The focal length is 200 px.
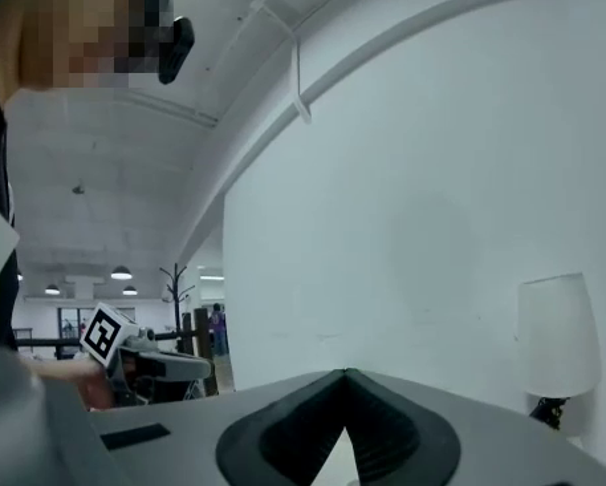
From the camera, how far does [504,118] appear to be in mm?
309

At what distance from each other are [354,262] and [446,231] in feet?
0.930

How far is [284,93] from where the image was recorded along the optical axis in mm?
1088

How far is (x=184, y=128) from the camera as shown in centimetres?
261.6

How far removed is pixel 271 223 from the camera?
3.375 ft

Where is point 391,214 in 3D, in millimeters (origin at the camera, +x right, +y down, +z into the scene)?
(246, -86, 528)

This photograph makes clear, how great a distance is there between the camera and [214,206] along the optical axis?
1.881 metres

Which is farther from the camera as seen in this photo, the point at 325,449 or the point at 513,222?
the point at 513,222

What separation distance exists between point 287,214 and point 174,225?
4081mm

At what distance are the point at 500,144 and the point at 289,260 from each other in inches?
32.15

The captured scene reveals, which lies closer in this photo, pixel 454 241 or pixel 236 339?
pixel 454 241

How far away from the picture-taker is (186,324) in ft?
8.659

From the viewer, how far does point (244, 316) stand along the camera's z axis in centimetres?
115.8

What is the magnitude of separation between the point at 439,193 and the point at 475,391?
1.629 feet

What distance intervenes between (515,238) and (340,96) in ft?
2.814

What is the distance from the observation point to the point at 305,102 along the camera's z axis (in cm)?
94.8

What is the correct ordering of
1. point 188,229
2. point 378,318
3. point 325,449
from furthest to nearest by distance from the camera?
point 188,229, point 378,318, point 325,449

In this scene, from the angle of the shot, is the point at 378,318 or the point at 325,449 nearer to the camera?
the point at 325,449

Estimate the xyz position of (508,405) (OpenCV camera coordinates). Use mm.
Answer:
(432, 347, 201)

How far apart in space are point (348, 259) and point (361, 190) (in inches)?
8.95

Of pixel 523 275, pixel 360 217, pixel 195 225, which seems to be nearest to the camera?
pixel 523 275

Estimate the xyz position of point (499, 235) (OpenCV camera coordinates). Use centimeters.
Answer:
(41.5, -3.1, 30.7)

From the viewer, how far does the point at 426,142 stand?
472 millimetres
